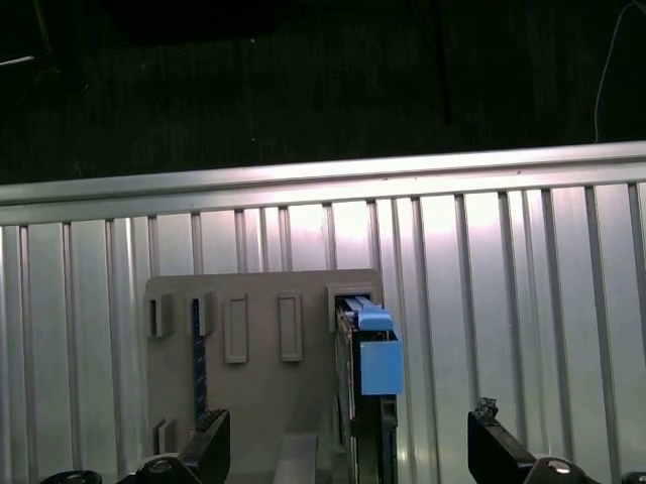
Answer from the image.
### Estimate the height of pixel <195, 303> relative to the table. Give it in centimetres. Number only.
2.8

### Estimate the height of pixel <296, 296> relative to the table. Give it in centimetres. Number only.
1.7

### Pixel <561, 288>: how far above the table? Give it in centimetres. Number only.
0.0

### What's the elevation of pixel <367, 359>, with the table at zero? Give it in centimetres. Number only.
15.8

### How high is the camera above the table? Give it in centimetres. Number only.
35.8

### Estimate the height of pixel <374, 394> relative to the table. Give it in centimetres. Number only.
15.6

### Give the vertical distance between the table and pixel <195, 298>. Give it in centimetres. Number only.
2.9

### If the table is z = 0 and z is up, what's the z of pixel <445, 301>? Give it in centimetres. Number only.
0.0

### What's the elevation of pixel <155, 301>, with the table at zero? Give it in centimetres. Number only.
2.4

